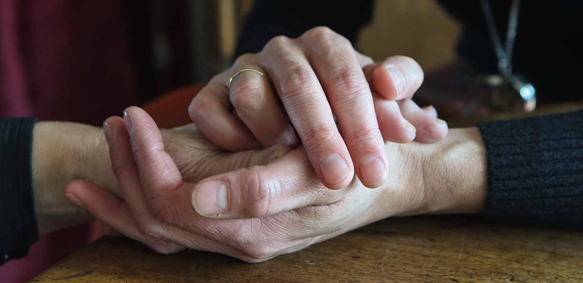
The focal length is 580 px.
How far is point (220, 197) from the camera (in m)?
0.269
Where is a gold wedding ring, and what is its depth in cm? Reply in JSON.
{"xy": [241, 71], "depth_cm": 34.5}
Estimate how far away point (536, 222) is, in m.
0.348
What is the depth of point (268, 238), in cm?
30.0
